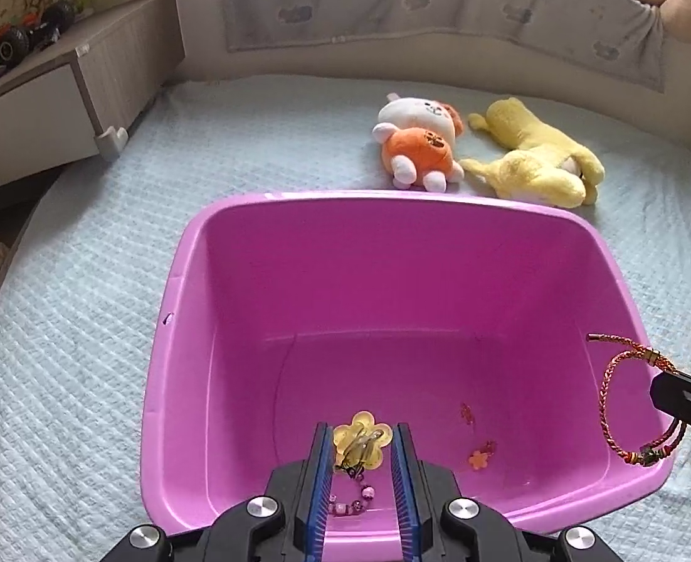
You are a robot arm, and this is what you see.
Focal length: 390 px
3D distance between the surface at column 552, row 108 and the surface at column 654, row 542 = 0.964 meters
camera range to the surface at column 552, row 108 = 0.829 meters
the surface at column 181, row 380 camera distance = 0.227 meters
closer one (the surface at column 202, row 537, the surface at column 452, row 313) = the surface at column 202, row 537
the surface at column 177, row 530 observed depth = 0.155 meters
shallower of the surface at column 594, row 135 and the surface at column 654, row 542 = the surface at column 654, row 542
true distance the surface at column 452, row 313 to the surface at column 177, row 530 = 0.348 meters
